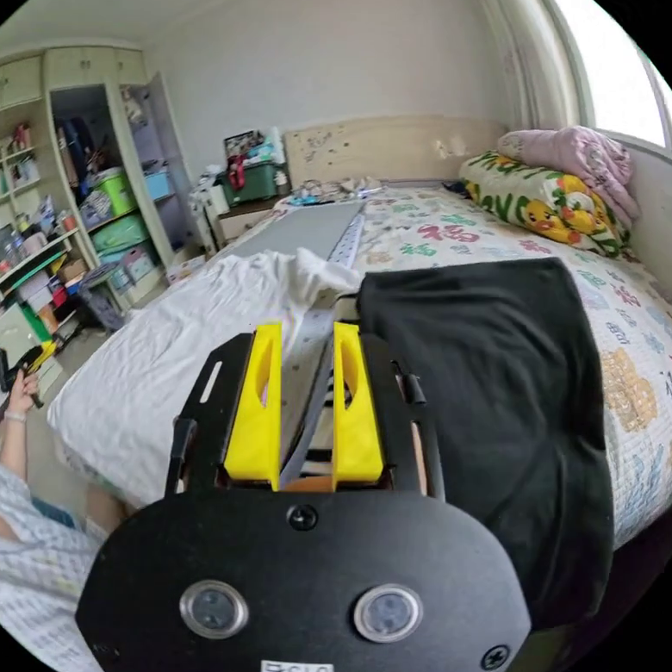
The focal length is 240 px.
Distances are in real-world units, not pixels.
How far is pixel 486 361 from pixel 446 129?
228.3 cm

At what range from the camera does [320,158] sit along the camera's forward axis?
1.74m

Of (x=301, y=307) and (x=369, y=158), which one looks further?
(x=369, y=158)

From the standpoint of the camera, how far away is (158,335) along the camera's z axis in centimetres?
44.6

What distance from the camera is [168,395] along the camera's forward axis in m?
0.32

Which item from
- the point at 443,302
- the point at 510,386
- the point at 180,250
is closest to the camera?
the point at 510,386

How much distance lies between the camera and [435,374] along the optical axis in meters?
0.19

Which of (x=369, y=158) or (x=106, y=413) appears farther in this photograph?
(x=369, y=158)

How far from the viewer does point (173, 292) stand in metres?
0.62

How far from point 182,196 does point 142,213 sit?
0.67m

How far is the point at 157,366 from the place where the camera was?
36.8cm

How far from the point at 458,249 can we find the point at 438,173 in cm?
158.6

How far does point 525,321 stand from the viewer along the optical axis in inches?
8.06

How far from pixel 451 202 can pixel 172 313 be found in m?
1.43

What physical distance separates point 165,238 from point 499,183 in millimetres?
2805

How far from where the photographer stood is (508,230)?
2.566 feet

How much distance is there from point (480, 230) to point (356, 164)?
1452 mm

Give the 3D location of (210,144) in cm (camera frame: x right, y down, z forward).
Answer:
(-115.6, -185.9, 170.0)

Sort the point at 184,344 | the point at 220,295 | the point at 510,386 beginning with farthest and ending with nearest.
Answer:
1. the point at 220,295
2. the point at 184,344
3. the point at 510,386

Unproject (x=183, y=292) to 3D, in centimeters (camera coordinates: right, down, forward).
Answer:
(-44.1, -12.7, 61.4)

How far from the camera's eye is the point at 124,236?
156.1cm

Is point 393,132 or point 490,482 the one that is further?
point 393,132

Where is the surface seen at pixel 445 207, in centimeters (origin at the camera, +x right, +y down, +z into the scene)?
(57.0, -63.8, 107.2)
